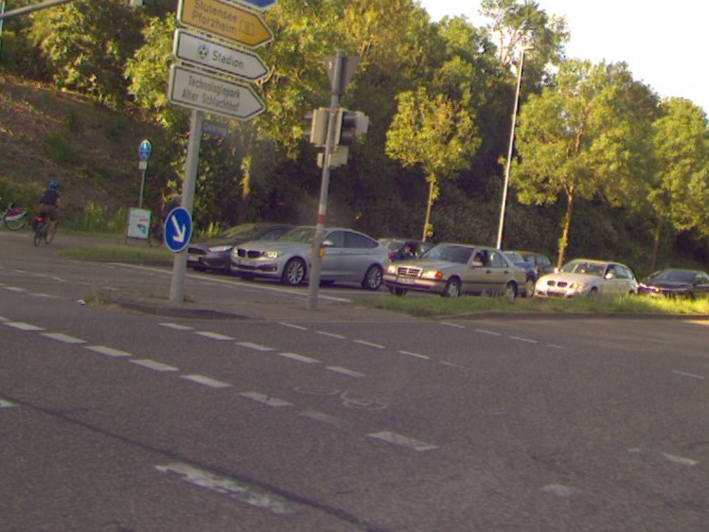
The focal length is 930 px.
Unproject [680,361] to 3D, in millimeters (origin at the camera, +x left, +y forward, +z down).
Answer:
(-5369, 15034, 1511)

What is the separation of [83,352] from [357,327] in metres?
5.83

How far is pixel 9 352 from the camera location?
8.41 metres

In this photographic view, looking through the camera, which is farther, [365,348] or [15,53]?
[15,53]

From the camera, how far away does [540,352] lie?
13755mm

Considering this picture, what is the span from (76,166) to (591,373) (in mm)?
31687

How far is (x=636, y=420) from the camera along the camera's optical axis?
9064 mm

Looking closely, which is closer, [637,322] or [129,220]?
[637,322]

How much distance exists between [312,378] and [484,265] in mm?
13979

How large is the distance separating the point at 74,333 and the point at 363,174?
38254 mm

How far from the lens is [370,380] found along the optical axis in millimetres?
9409

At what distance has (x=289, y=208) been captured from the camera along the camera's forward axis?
46304 millimetres

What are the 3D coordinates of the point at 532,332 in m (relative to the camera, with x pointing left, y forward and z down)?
(-3.23, 16.62, 1.15)

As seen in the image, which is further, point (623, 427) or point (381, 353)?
point (381, 353)

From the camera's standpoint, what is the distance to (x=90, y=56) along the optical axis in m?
45.0

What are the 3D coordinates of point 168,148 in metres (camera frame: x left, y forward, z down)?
(7.24, 37.68, -4.53)

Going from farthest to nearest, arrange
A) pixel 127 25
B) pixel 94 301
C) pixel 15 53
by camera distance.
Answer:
pixel 15 53 → pixel 127 25 → pixel 94 301

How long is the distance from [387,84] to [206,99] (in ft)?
137

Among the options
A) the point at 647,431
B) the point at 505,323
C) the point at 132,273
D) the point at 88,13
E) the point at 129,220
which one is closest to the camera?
the point at 647,431

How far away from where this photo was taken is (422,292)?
21.6m

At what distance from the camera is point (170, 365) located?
344 inches

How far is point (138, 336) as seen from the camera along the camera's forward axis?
10.3m

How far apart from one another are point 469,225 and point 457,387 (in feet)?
156
